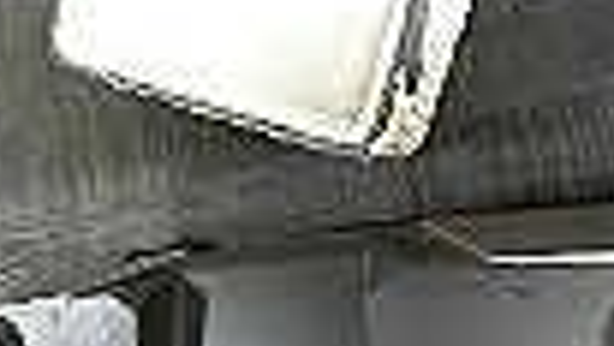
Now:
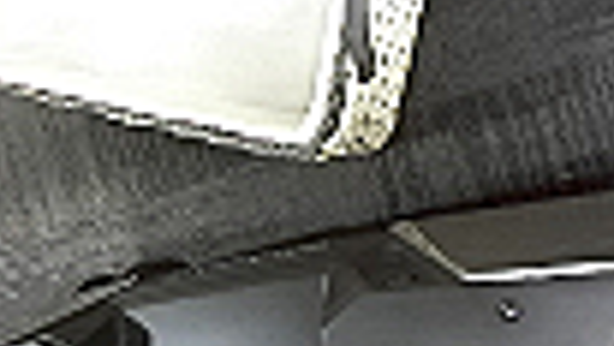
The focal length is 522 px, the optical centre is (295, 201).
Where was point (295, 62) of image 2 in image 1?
[340, 71]
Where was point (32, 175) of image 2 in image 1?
[82, 153]
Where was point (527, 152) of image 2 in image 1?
[542, 168]
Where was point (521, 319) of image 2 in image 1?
[533, 295]
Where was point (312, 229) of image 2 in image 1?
[341, 222]
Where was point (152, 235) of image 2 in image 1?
[190, 217]
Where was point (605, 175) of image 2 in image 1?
[608, 195]
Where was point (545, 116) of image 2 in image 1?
[561, 138]
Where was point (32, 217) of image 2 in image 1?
[79, 192]
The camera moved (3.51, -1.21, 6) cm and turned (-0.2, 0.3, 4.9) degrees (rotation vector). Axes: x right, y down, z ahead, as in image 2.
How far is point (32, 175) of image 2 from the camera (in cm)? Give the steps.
In image 1: (82, 153)
Lens distortion: small
With the camera's turn undone = (82, 153) rotated by (0.2, -0.3, -4.9) degrees = (75, 170)
Shift in x = 75 − 32 = 43 px
Pixels from centre = 75 − 295 = -220 px
Depth = (focal length × move right − pixels from centre × move ahead) ÷ shift = (522 × 3.51 − (-220) × 6) ÷ 43 = (1832.22 − (-1320)) ÷ 43 = 3152.22 ÷ 43 = 73.3 cm
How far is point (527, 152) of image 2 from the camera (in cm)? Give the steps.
In image 1: (542, 168)
Lens distortion: small
With the camera's turn undone = (542, 168) rotated by (0.2, -0.3, -4.9) degrees = (535, 145)
Shift in x = 535 − 527 = 8 px, too small to triangulate
Depth by eye ≈ 46.0 cm
